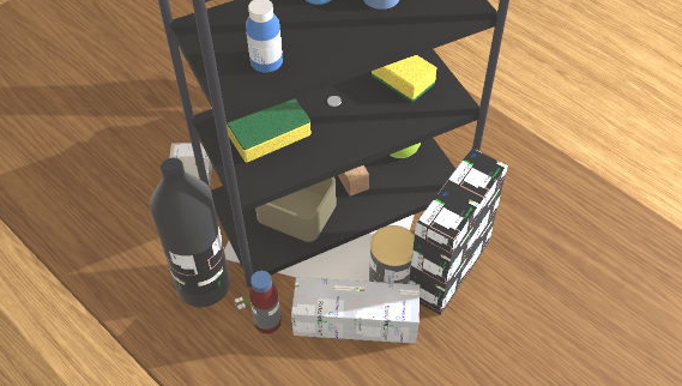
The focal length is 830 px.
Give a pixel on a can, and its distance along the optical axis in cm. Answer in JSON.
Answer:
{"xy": [391, 254], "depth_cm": 127.3}

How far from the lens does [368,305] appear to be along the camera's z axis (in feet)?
4.161

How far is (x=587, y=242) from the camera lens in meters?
1.415

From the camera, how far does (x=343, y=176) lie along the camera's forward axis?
145.1cm

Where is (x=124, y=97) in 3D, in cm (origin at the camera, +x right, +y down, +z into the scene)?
(-42.2, -18.5, 162.1)

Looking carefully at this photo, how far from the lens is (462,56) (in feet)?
9.403

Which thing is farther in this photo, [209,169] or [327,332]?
[209,169]

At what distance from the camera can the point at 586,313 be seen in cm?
133.6

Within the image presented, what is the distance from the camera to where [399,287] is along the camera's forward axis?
1.286 m

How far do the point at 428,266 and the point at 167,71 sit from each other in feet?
2.377

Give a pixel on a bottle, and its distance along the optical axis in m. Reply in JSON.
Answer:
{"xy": [189, 235], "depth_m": 1.184}

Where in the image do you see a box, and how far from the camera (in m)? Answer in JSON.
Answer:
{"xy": [356, 309], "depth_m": 1.264}

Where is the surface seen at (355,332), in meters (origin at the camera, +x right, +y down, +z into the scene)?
(0.022, 0.216, 1.292)

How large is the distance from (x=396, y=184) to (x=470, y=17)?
0.406 metres

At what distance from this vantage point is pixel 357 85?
1342 mm

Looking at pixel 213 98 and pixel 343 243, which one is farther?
pixel 343 243

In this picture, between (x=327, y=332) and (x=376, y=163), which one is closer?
(x=327, y=332)

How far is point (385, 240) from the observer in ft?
4.228

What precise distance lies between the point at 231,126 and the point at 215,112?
22.1 cm

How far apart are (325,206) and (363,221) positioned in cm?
8.1
